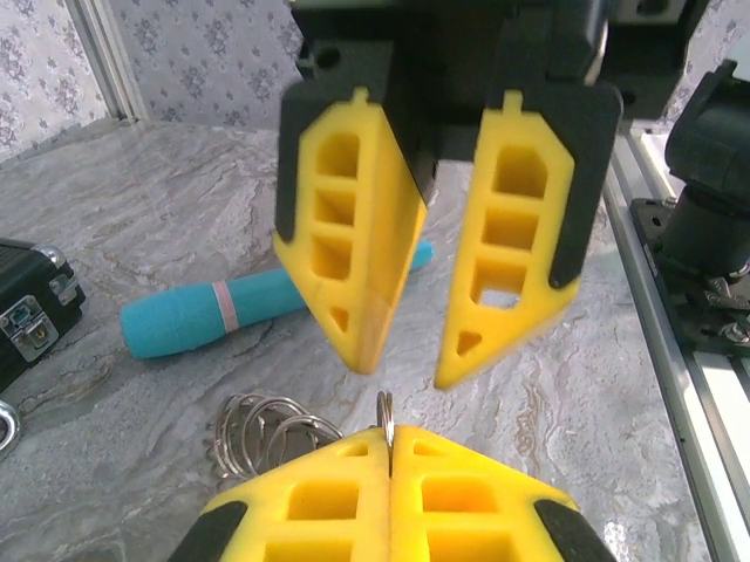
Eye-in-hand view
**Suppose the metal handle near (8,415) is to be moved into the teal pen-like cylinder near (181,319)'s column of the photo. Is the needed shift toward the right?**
Yes

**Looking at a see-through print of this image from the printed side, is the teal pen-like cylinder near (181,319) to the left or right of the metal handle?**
Right

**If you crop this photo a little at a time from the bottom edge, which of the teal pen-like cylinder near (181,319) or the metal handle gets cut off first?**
The metal handle

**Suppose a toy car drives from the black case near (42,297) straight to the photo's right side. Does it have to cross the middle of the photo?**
Yes

